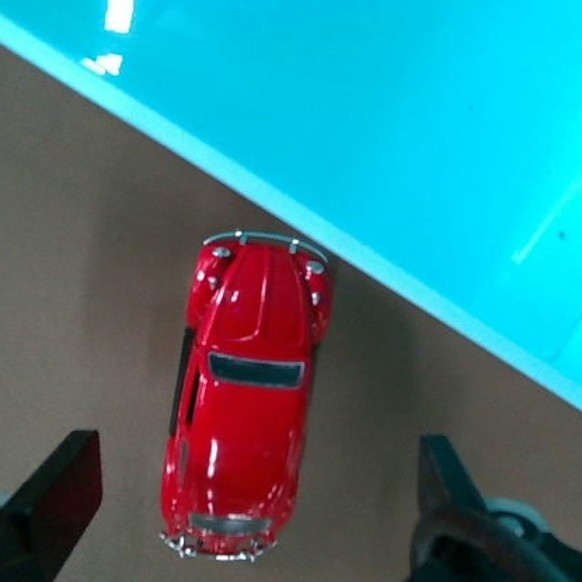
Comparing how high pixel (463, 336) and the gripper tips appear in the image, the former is higher.
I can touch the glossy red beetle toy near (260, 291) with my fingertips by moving 0.1 cm left, 4.7 cm up and 0.2 cm forward.
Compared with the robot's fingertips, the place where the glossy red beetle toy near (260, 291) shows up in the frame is higher.
